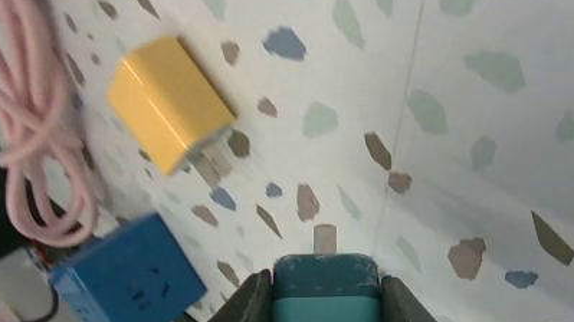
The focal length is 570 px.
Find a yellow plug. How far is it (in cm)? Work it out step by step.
Position in the image: (160, 94)
Endpoints: (130, 54), (198, 145)
Size in pixels = sqrt((198 - 130)^2 + (145 - 54)^2) = 114 px
Real size ≈ 4.2 cm
Depth = focal length * real size / size in pixels = 570 * 4.2 / 114 = 21.0 cm
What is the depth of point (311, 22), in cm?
17.8
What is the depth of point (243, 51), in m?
0.206
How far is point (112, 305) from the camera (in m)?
0.309
